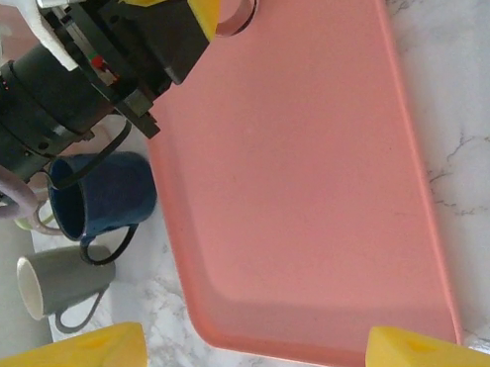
If the gripper sweeps from the far right of the camera view to the far left, does it pass the dark blue mug @ 114,197 before or after passing its current position?
Options: before | after
=> after
Should someone behind the camera, looking the same way, grab the dark blue mug @ 114,197 with their left or right hand if they want to reach across their body?
Options: left | right
=> right
